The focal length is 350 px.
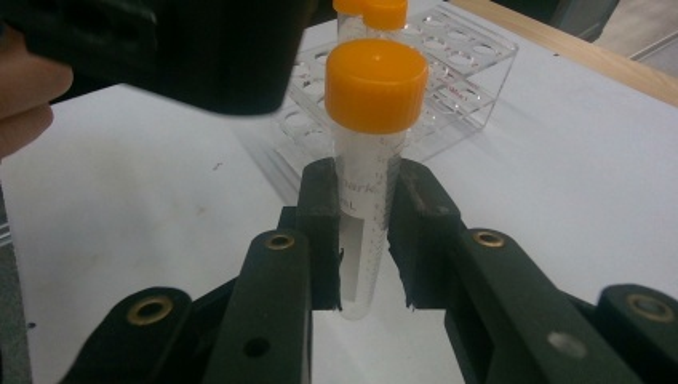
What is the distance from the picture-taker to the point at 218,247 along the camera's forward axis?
0.706 ft

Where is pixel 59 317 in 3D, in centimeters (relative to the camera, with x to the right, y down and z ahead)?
(-15.1, 6.8, 18.6)

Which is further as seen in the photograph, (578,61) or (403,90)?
(578,61)

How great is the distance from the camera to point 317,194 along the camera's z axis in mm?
80

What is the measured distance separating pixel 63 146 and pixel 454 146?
0.307 metres

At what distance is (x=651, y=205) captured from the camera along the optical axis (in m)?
0.240

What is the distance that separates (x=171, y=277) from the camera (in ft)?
0.663

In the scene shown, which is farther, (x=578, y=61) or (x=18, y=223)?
(x=578, y=61)

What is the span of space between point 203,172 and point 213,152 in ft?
0.065

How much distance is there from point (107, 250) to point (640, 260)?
1.076ft

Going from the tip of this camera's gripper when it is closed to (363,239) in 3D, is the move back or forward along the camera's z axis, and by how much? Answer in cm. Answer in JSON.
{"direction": "back", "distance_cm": 2.0}

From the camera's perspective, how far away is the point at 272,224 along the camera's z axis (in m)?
0.226

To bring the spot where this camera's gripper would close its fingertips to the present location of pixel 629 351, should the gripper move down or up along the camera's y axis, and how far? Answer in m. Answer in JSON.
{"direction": "down", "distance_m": 0.018}

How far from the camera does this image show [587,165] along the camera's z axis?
26.4 centimetres

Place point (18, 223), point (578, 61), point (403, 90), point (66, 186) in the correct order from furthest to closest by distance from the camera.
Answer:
point (578, 61) → point (66, 186) → point (18, 223) → point (403, 90)

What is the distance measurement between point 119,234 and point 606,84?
1.436 ft

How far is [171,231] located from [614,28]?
2606 mm

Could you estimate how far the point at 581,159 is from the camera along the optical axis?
0.268 metres

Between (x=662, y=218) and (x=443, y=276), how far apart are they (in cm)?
24.8

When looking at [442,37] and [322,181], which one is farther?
[442,37]

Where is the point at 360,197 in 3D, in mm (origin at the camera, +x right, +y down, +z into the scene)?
(5, 1, 80)

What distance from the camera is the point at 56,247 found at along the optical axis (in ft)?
0.700

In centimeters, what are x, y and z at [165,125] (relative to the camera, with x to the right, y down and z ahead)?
(-14.3, -5.5, 28.7)

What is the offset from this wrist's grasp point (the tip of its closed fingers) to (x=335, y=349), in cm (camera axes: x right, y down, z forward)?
(-1.1, 7.4, 6.5)

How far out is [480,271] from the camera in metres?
0.063

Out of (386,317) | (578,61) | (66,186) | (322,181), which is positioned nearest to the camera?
(322,181)

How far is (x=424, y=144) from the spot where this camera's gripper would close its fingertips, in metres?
0.173
